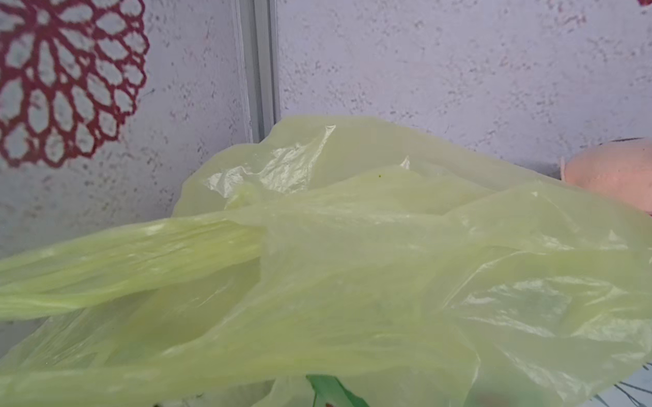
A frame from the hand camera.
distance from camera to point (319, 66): 407 millimetres.
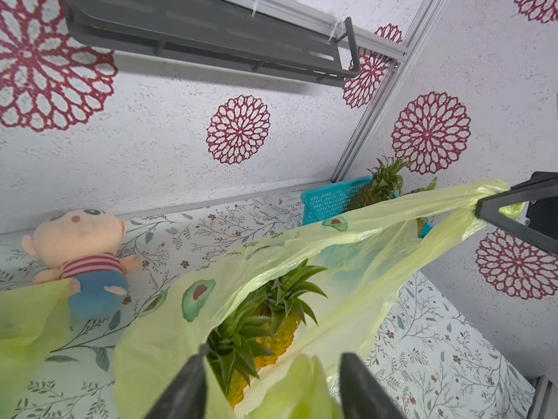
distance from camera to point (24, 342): 287 millimetres.
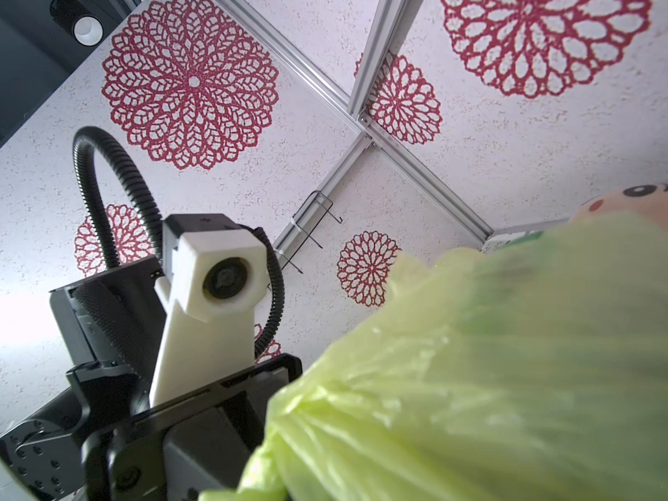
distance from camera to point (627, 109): 304 millimetres.
